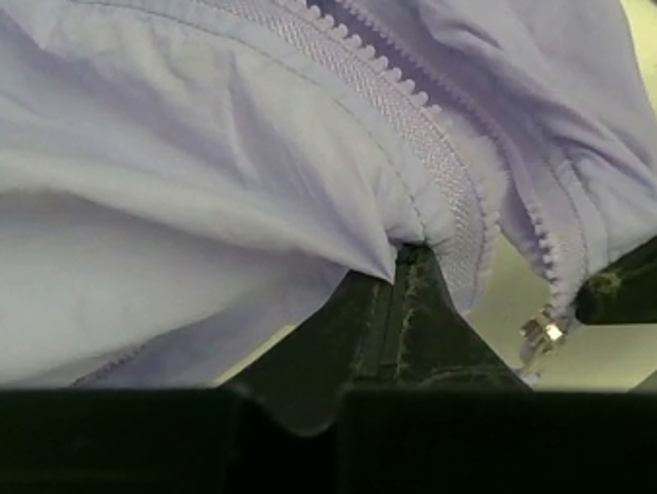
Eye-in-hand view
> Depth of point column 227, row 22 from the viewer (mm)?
152 millimetres
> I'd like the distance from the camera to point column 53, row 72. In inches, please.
6.7 inches
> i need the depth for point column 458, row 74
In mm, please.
186 millimetres
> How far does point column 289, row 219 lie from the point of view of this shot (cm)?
14.9 centimetres
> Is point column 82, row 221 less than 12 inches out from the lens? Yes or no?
Yes
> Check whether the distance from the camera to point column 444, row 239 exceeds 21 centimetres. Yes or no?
No
